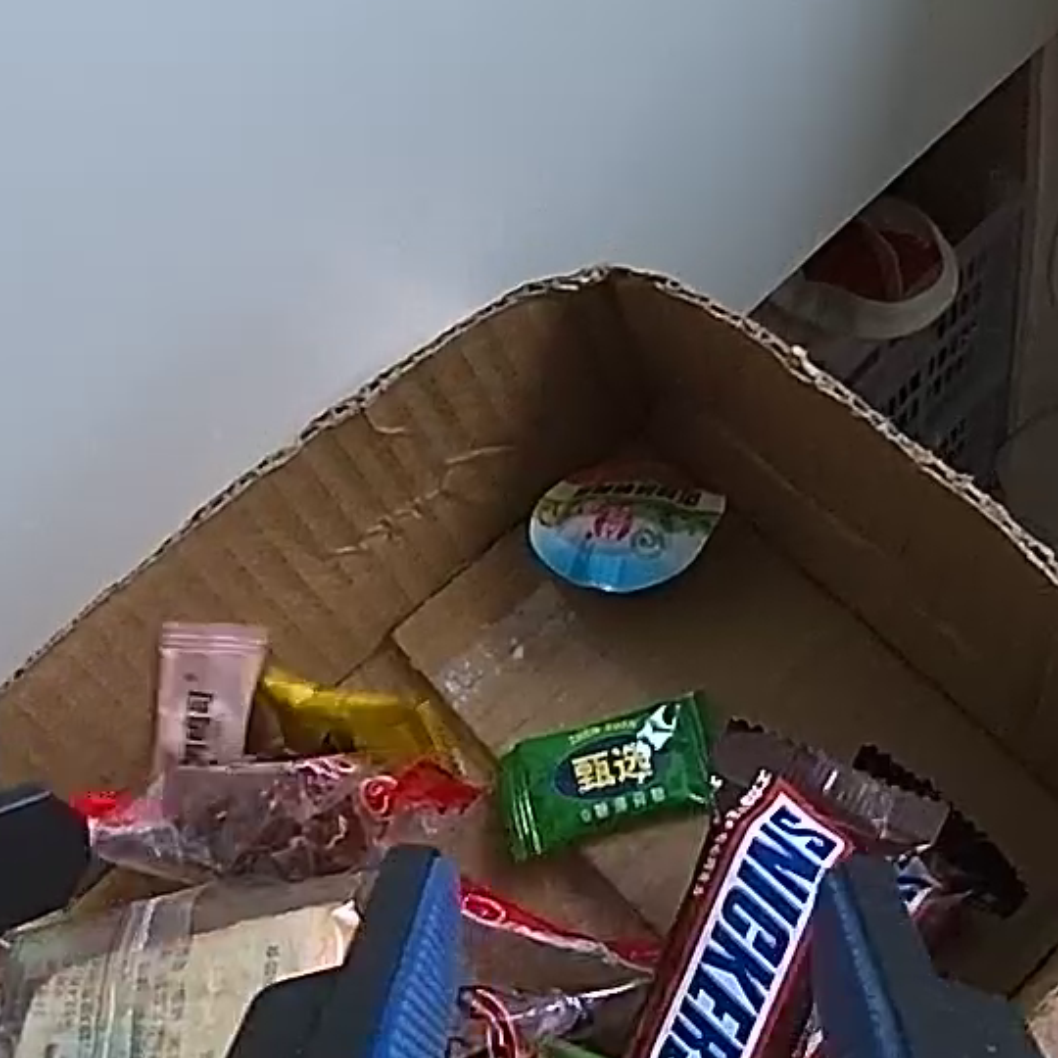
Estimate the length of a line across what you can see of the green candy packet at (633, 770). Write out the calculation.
Actual size: about 4.6 cm
Edges: (497, 809), (710, 749)
Apparent size = sqrt((710 - 497)^2 + (809 - 749)^2) = 221 px
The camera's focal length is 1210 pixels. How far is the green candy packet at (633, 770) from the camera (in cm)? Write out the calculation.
Depth = focal length * actual size / apparent size = 1210 * 4.6 / 221 = 25.2 cm
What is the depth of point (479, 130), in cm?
32.8
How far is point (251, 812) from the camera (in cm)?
22.1
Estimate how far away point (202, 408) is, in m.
0.314
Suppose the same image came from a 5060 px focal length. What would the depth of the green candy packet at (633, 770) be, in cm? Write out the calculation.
Depth = focal length * actual size / apparent size = 5060 * 4.6 / 221 = 105.3 cm
